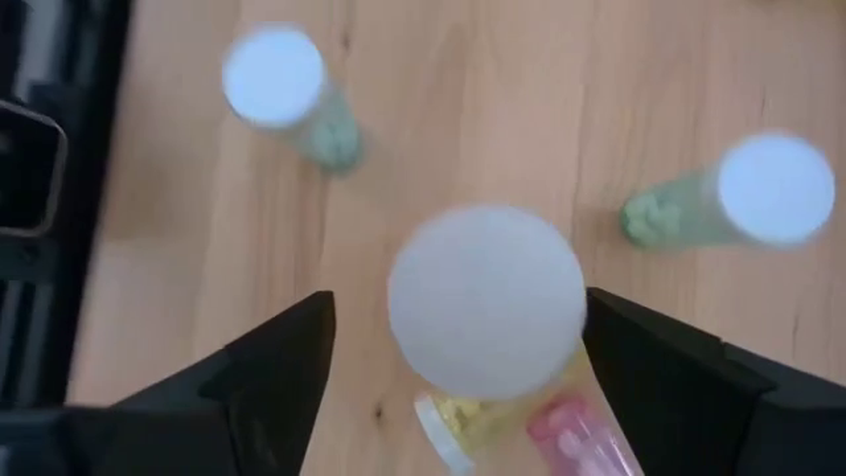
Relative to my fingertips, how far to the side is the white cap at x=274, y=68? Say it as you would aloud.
Left: forty-eight millimetres
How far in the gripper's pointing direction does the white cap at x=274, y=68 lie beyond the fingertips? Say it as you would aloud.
Twenty-one millimetres
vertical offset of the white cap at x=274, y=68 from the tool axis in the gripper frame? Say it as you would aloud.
Up: fifty-eight millimetres
